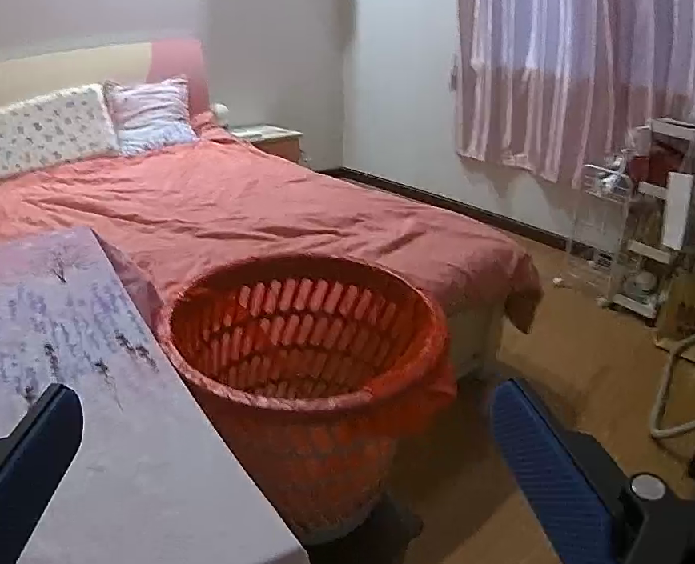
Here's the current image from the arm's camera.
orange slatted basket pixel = (307, 358)
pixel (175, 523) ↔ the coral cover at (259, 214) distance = 128 centimetres
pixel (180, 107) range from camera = 232 centimetres
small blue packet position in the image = small blue packet not found
